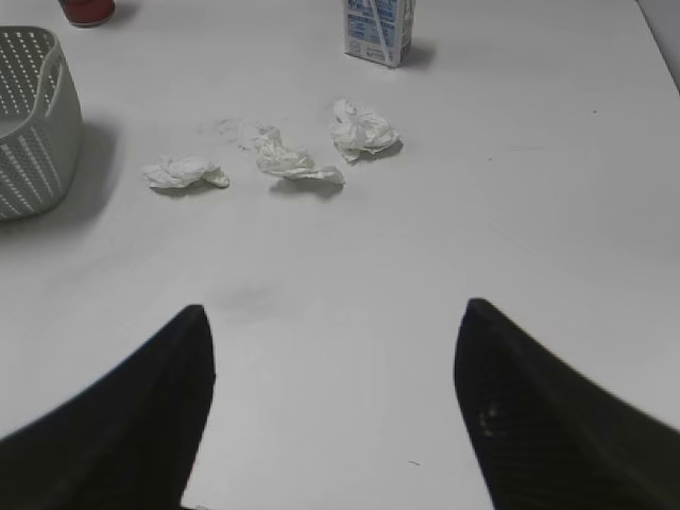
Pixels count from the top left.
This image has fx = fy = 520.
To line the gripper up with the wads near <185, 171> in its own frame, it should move 12.4 cm left and 6.2 cm down.
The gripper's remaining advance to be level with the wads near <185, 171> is 33.3 cm.
